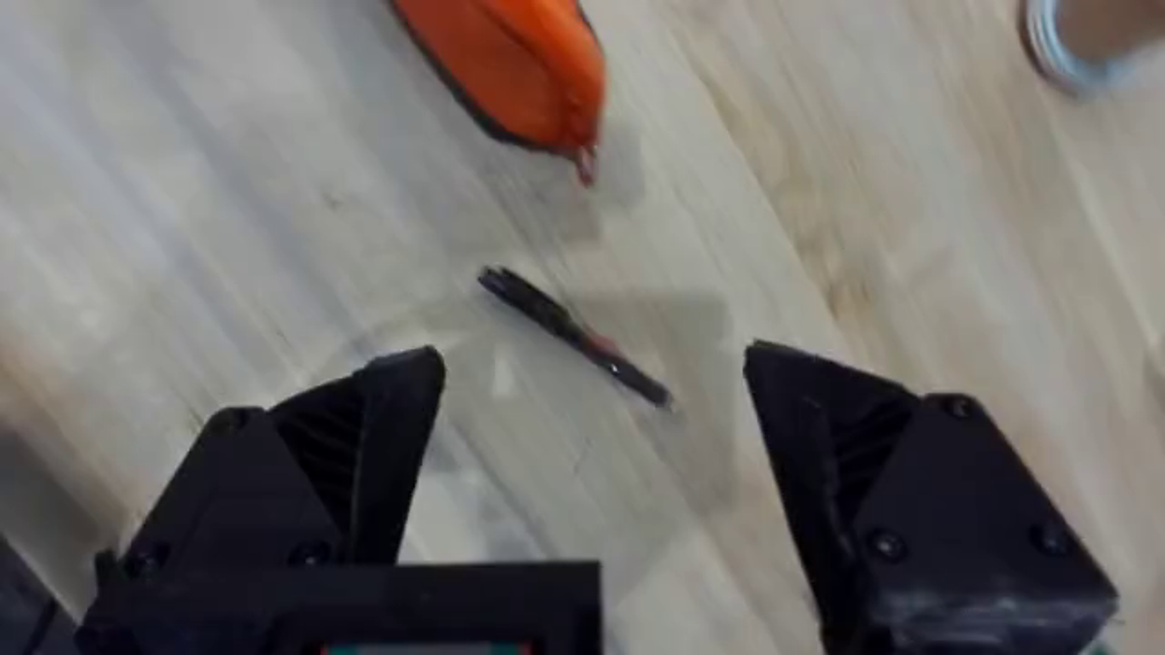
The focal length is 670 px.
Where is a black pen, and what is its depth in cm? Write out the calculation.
Pixel: (503, 282)
Opposite edges: (483, 269), (672, 399)
Span in pixels = √((672 − 483)² + (399 − 269)²) = 229 px
Physical span ≈ 13.2 cm
Distance = focal length × physical span / span in pixels = 670 × 13.2 / 229 = 38.6 cm
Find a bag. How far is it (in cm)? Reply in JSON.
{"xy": [512, 51], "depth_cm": 30.2}
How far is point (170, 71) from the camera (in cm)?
33.7
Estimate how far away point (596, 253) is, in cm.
38.1
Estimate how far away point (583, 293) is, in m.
0.382
